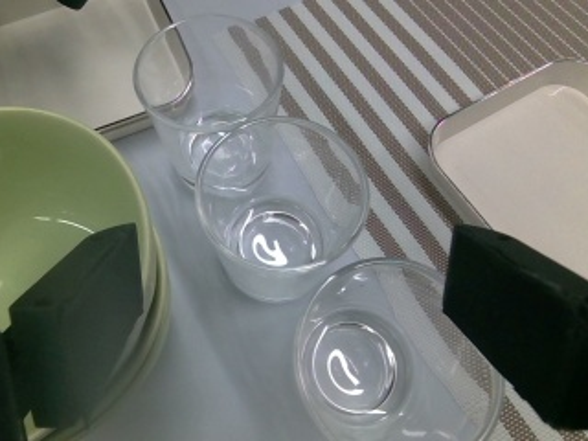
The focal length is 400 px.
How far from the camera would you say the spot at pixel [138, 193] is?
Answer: 13.2 cm
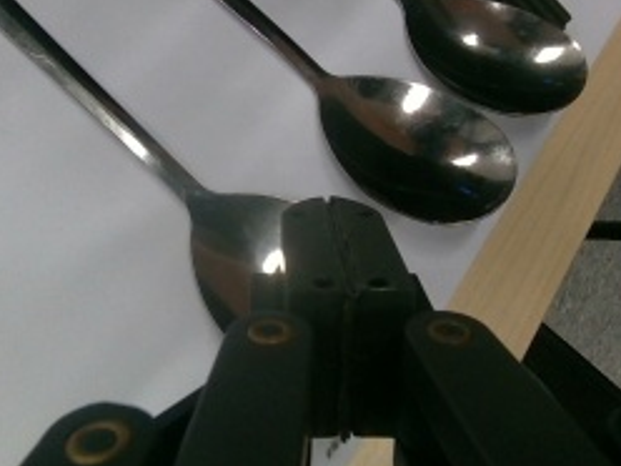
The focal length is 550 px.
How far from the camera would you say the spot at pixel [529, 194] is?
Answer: 18.5 cm
